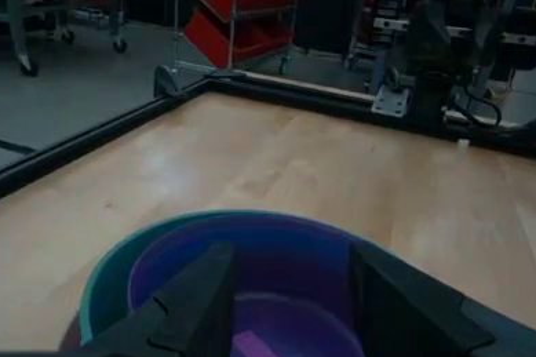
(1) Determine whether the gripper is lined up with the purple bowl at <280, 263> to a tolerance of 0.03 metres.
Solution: No.
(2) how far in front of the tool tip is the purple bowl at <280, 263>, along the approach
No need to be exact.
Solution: Approx. 11 centimetres.
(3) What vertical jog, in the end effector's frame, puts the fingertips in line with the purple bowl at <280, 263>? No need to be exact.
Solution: 6 centimetres down.
